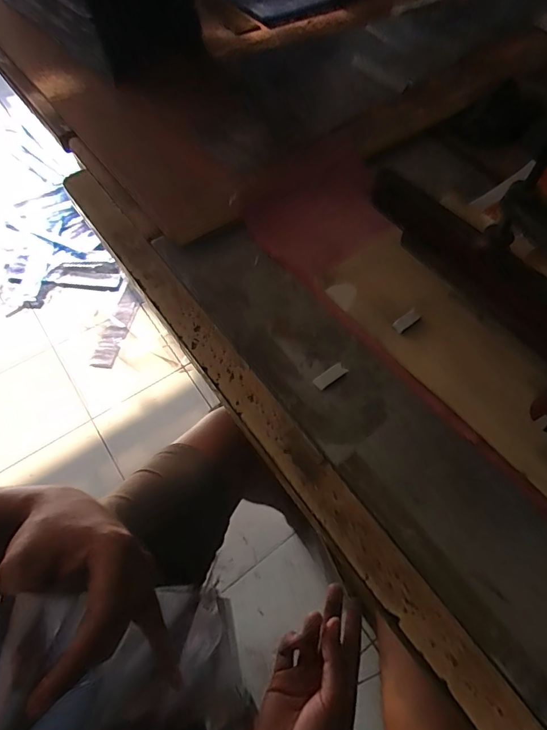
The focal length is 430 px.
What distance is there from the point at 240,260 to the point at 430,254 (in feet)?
0.629

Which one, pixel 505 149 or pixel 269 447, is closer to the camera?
pixel 269 447

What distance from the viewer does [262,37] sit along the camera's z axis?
2.293 feet

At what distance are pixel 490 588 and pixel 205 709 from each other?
374 mm

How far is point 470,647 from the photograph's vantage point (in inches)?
11.51

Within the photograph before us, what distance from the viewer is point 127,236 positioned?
1.554 feet

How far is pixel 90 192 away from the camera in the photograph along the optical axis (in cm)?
50.2

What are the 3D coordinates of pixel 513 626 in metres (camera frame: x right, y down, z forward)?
(0.163, 0.175, 0.294)

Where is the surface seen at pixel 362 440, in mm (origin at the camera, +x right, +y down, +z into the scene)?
(75, 61, 359)

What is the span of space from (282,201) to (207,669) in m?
0.549

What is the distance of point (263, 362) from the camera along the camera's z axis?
1.291 ft

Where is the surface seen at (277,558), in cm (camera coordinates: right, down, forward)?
(1.4, 49.6, 115.1)

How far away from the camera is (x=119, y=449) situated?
4.433ft

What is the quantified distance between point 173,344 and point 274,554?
713mm

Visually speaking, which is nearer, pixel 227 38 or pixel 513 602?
pixel 513 602

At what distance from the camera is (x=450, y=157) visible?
0.541 m

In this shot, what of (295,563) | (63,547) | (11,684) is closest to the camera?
(11,684)

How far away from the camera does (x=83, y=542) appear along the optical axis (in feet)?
0.963

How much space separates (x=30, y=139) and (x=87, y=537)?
2383 millimetres

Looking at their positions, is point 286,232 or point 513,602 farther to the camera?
point 286,232

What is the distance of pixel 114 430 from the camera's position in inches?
53.64

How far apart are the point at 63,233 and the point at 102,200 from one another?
136.5 centimetres

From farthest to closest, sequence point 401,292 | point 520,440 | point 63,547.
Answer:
point 401,292 > point 520,440 > point 63,547
